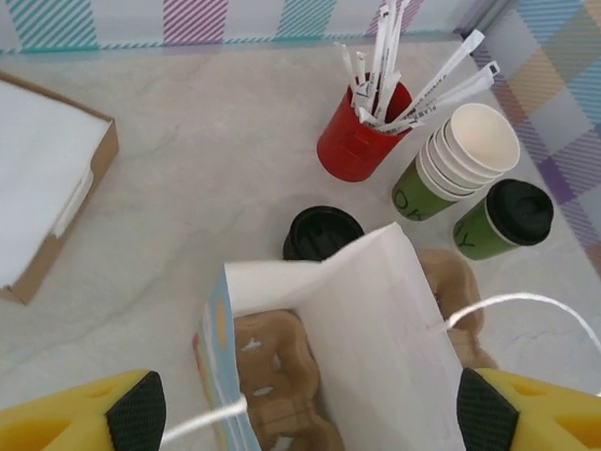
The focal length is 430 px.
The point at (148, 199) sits 50 cm from the camera.
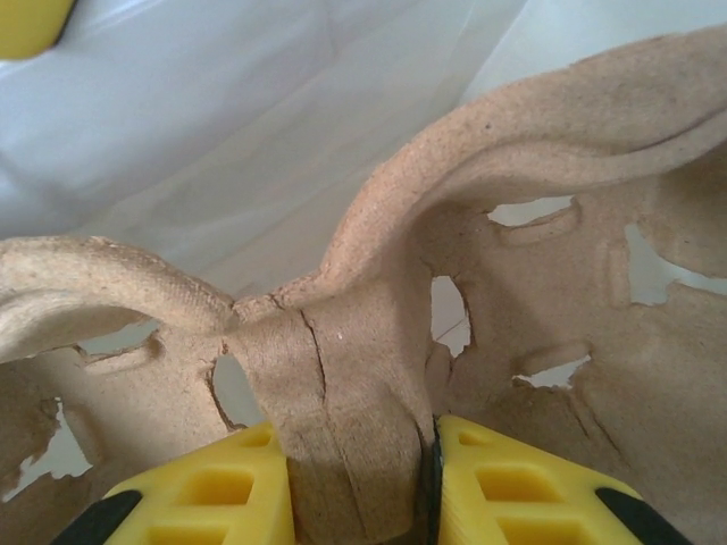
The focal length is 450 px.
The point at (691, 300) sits 10 cm from the camera.
